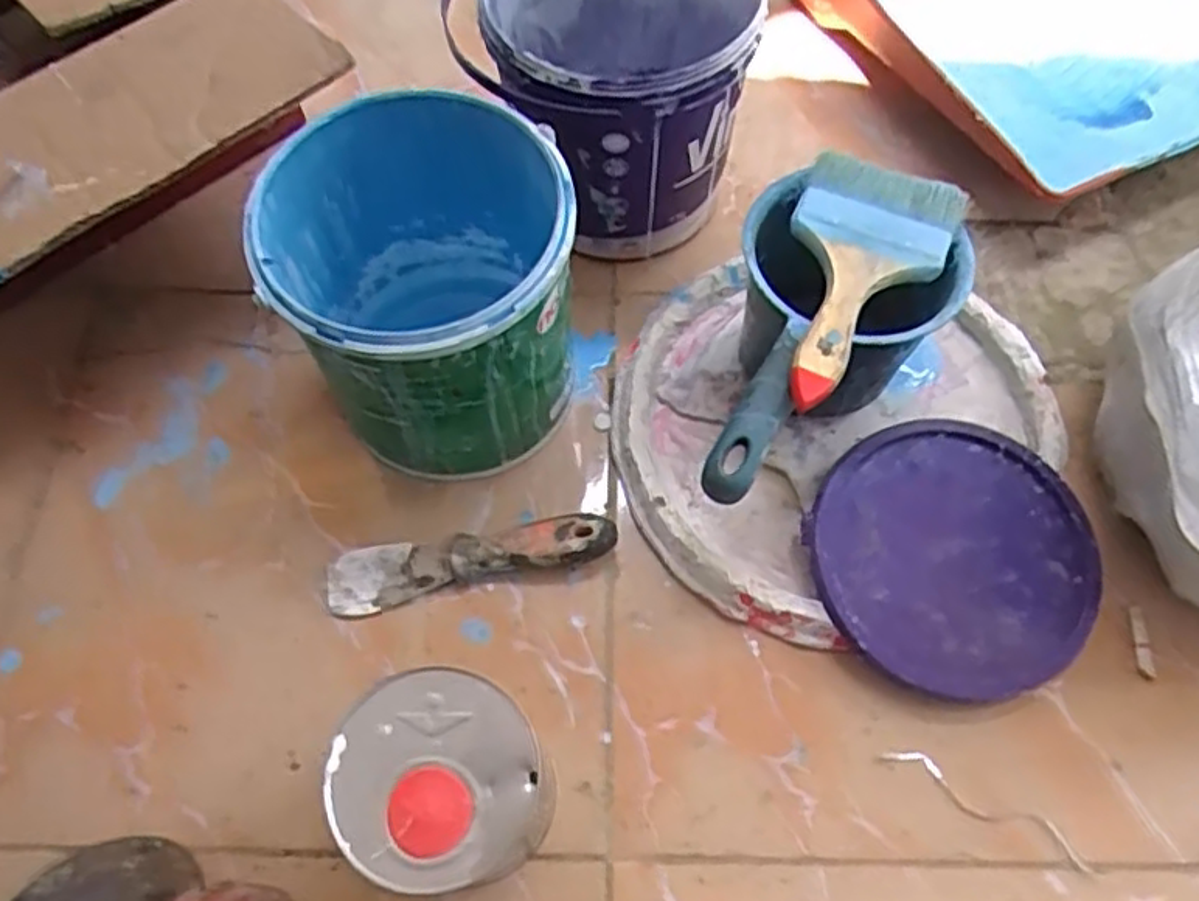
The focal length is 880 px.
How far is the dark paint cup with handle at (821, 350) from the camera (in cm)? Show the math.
Edges: (797, 170), (739, 501)
True size across the line of sight ~ 21.7 cm
Size in pixels = sqrt((797 - 739)**2 + (501 - 170)**2) = 336 px
Distance from the camera = focal length * true size / size in pixels = 880 * 21.7 / 336 = 56.8 cm
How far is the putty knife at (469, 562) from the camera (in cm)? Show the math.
Edges: (325, 590), (618, 531)
True size across the line of sight ~ 20.0 cm
Size in pixels = sqrt((618 - 325)**2 + (590 - 531)**2) = 299 px
Distance from the camera = focal length * true size / size in pixels = 880 * 20.0 / 299 = 58.9 cm
